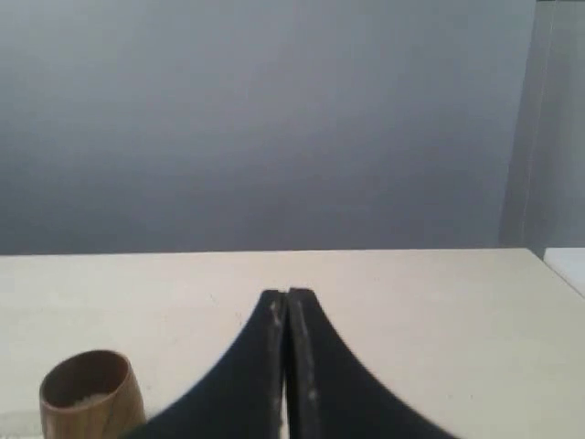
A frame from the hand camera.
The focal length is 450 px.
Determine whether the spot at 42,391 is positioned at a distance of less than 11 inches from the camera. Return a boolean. False
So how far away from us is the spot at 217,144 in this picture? 35.9 inches
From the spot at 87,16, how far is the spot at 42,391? 27.6 inches
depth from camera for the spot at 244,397 2.7 inches
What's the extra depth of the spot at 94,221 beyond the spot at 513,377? 20.0 inches
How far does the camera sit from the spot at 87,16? 32.4 inches
